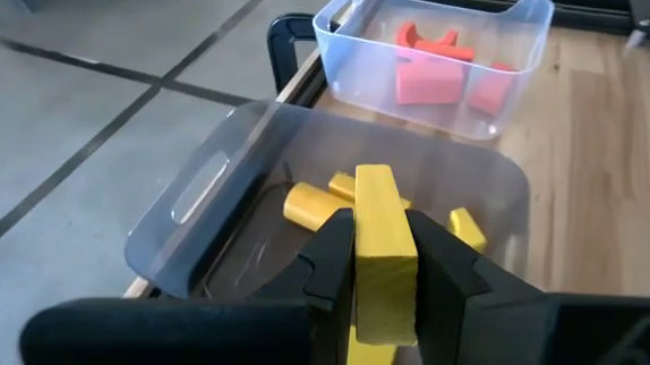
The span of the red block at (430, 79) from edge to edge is 59 mm.
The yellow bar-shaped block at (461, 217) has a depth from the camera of 247 mm.
